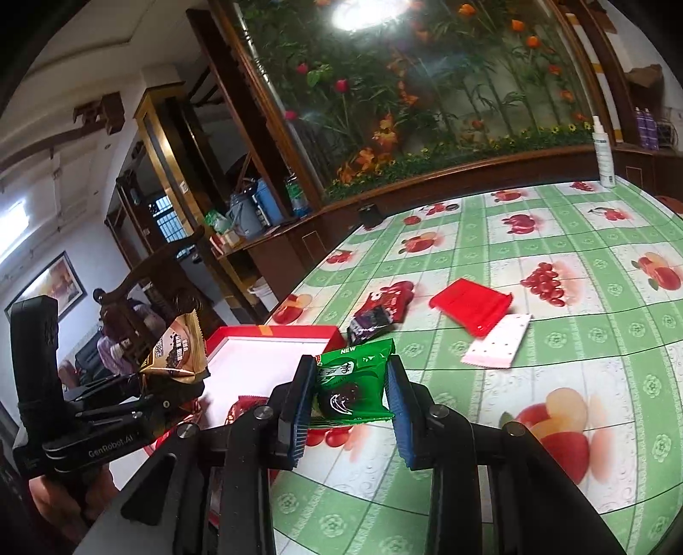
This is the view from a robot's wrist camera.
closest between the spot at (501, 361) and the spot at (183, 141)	The spot at (501, 361)
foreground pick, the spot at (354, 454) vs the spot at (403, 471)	The spot at (403, 471)
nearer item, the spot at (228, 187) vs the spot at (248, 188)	The spot at (248, 188)
